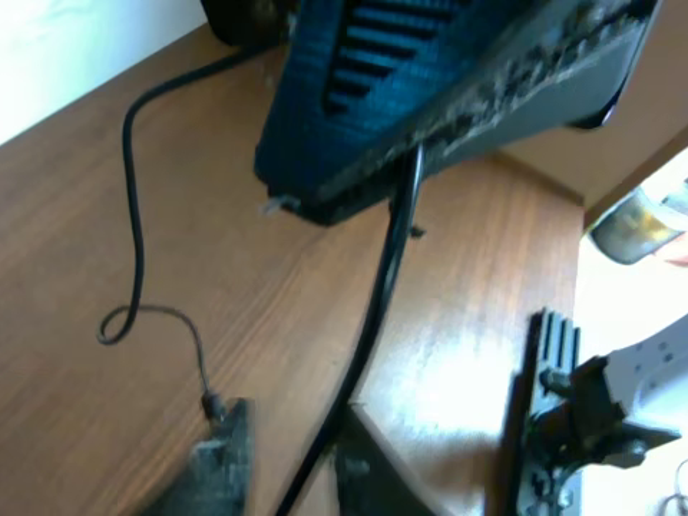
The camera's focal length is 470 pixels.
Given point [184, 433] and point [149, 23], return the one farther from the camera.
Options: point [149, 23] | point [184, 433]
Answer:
point [149, 23]
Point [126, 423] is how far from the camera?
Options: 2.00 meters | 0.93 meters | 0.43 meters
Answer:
0.43 meters
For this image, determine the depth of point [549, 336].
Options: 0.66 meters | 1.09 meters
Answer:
0.66 meters
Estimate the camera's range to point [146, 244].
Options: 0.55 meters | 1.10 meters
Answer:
0.55 meters
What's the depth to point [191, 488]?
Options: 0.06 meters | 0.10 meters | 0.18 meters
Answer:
0.06 meters
